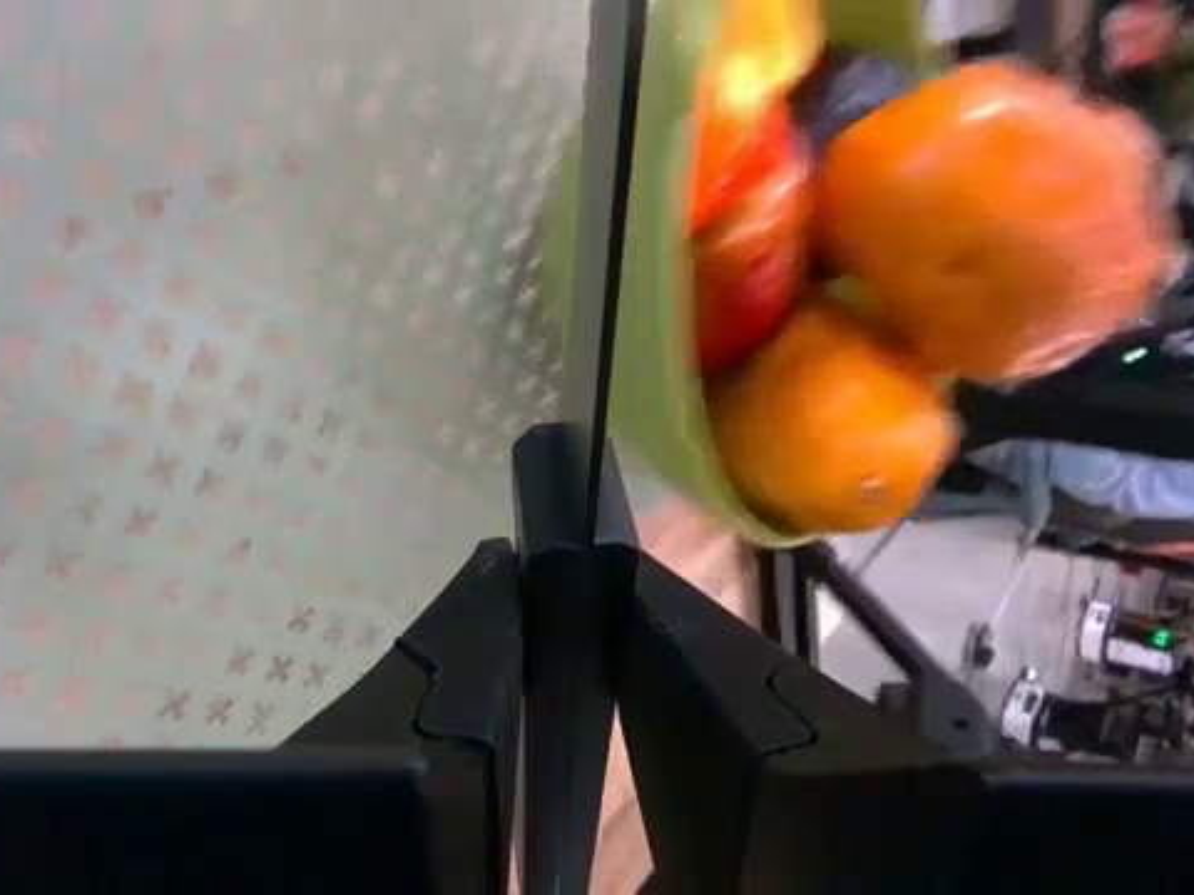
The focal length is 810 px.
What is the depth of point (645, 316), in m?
0.168
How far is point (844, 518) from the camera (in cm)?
18.6
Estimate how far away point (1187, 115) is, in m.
1.167
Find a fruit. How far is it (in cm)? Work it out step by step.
Position in the image: (827, 413)
Endpoints: (755, 355), (910, 510)
Size in the image = sqrt((910 - 755)^2 + (510 - 355)^2) = 219 px
Physical size: about 5.0 cm
Distance = focal length * physical size / size in the image = 810 * 5.0 / 219 = 18.5 cm
